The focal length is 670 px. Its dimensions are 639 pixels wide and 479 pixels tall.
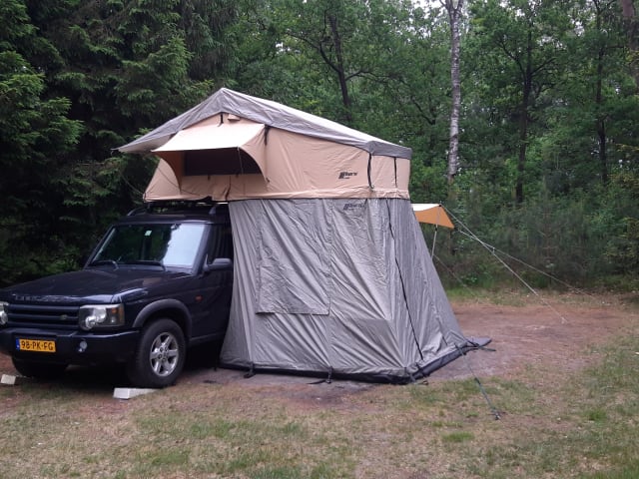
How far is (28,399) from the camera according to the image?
677cm

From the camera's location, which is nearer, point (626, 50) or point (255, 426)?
point (255, 426)

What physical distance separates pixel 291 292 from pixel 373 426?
7.93 feet

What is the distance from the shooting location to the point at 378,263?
7.52 meters

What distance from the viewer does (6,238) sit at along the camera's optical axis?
12242mm

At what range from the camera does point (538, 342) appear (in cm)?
971

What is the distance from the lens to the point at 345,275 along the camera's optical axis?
762 centimetres

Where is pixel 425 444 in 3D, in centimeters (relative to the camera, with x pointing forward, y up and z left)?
(535, -164, -85)

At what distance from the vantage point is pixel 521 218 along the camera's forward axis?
16391mm

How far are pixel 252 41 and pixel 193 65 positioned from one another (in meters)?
8.98

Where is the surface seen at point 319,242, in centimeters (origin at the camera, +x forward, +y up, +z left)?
(780, -4, -1)

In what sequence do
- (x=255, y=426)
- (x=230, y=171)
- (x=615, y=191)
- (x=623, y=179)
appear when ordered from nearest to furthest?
(x=255, y=426) → (x=230, y=171) → (x=623, y=179) → (x=615, y=191)

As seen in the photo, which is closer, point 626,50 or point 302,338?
point 302,338

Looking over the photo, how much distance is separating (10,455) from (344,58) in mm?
22694

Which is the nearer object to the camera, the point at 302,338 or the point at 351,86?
the point at 302,338

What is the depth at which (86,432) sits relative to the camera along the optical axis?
5.71 meters

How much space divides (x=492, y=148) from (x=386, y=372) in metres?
19.4

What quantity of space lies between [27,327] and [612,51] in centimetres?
2001

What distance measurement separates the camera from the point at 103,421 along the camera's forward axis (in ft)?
19.8

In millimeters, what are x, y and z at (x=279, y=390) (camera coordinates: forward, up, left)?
(7102, -1603, 428)

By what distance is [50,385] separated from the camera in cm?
732

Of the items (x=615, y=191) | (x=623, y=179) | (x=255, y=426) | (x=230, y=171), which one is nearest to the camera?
(x=255, y=426)

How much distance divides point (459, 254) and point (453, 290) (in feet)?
4.06
